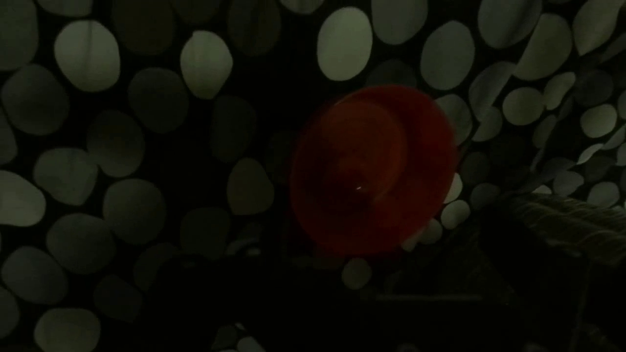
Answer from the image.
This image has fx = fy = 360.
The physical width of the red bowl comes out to 121 millimeters.
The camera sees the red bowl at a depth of 282 millimeters.
